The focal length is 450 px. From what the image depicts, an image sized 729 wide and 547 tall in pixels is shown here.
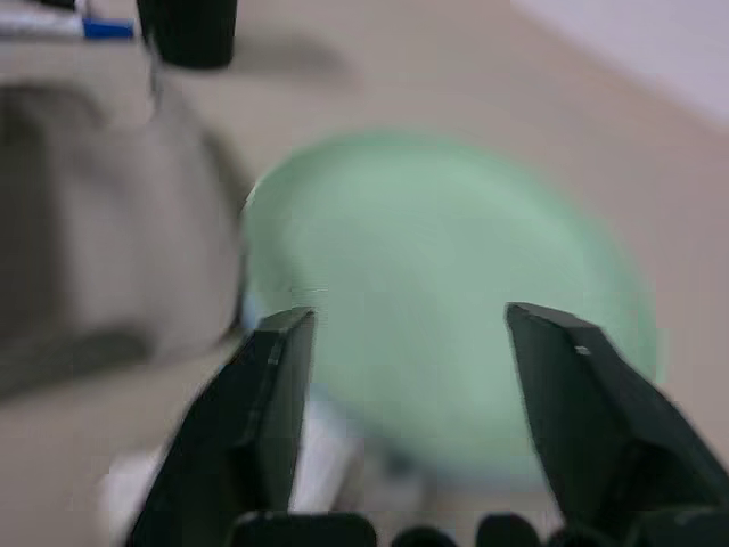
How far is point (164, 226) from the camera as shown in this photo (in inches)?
8.34

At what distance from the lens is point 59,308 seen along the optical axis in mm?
178

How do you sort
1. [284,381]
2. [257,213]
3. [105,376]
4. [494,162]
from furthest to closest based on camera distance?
[494,162], [257,213], [105,376], [284,381]

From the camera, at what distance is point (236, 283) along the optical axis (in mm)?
194

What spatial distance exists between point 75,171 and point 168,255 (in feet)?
0.25

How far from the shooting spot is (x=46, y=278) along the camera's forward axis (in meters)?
0.18

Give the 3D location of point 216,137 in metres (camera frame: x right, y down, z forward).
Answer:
(-0.085, -0.081, 0.266)

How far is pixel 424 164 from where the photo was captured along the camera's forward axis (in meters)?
0.28

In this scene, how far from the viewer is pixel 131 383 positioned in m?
0.16

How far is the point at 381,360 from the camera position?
0.19m

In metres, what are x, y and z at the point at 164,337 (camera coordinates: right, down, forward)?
(-0.076, 0.025, 0.174)

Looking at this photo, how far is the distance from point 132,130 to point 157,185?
0.05 m

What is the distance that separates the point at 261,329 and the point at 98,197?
7.15 inches

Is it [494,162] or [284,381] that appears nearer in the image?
[284,381]

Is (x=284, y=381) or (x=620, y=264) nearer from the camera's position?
(x=284, y=381)

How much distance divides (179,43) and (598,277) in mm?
292

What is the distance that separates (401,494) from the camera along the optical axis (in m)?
0.16

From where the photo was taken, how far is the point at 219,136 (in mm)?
267

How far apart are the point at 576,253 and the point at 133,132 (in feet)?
0.88

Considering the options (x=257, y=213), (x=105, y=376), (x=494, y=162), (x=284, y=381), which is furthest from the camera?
(x=494, y=162)

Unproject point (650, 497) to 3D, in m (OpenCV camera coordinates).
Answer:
(0.042, 0.032, 0.064)

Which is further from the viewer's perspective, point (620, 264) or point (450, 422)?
point (620, 264)

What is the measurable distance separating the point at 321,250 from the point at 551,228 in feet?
0.49
